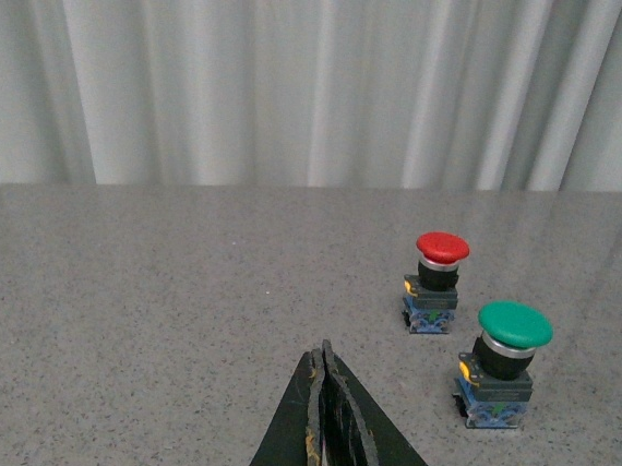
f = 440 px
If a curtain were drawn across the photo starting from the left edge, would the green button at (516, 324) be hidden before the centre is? no
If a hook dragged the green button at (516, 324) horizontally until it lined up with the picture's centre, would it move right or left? left
